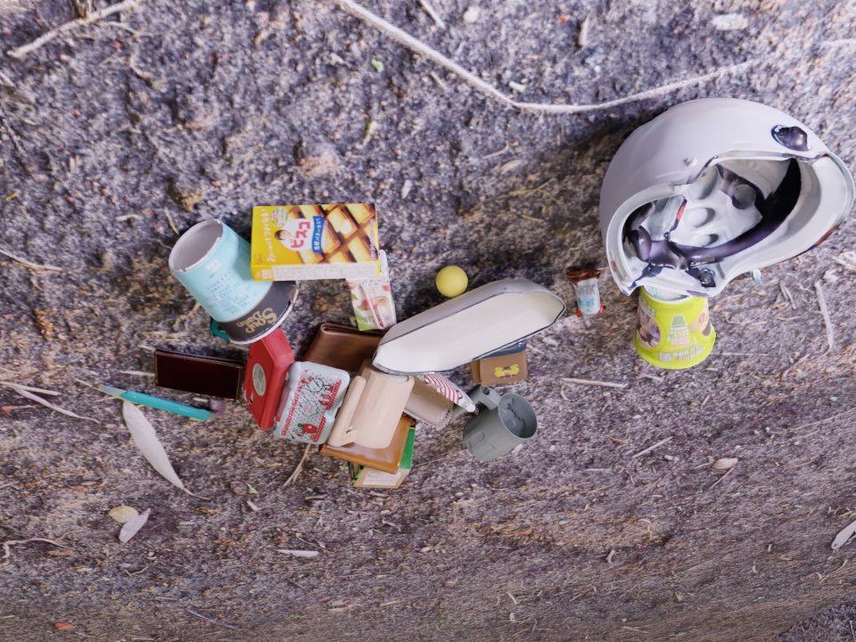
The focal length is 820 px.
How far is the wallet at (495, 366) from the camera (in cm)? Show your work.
Endpoints: (471, 371), (526, 360)
Real span ≈ 8.5 cm
Apparent span = √((526 − 471)² + (371 − 360)²) = 56 px
Depth = focal length × real span ÷ apparent span = 820 × 8.5 ÷ 56 = 124.5 cm
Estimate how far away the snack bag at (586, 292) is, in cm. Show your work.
Endpoints: (582, 269), (586, 316)
Real span ≈ 6.4 cm
Apparent span = √((586 − 582)² + (316 − 269)²) = 47 px
Depth = focal length × real span ÷ apparent span = 820 × 6.4 ÷ 47 = 111.7 cm
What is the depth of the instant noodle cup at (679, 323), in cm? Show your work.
Endpoints: (633, 333), (716, 333)
Real span ≈ 11.1 cm
Apparent span = 716 − 633 = 83 px
Depth = focal length × real span ÷ apparent span = 820 × 11.1 ÷ 83 = 109.7 cm
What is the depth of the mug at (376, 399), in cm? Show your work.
Endpoints: (369, 360), (336, 446)
Real span ≈ 12.9 cm
Apparent span = √((369 − 336)² + (446 − 360)²) = 92 px
Depth = focal length × real span ÷ apparent span = 820 × 12.9 ÷ 92 = 115.0 cm
